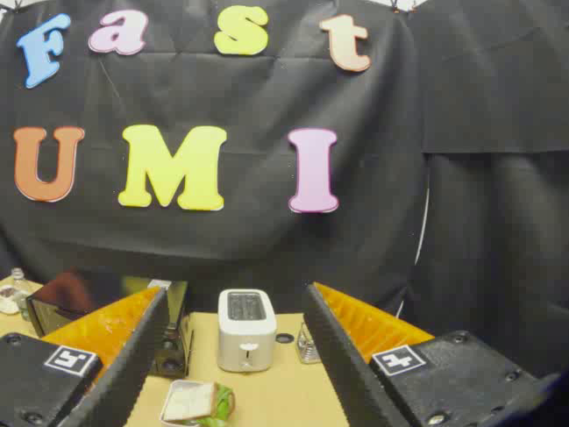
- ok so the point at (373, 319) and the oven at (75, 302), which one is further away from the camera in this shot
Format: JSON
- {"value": "oven at (75, 302)"}
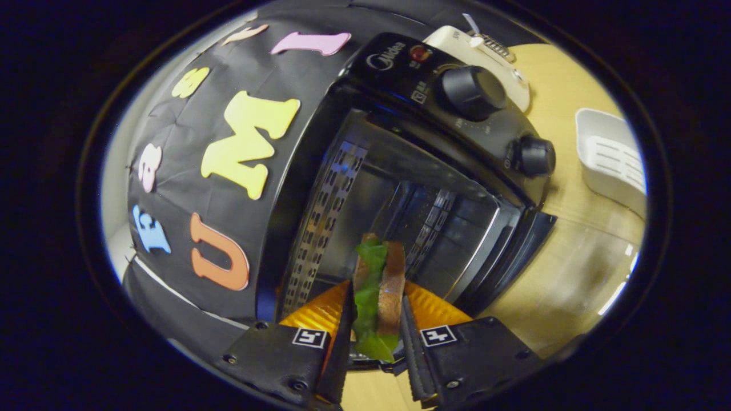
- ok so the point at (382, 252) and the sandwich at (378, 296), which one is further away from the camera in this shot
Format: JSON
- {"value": "point at (382, 252)"}
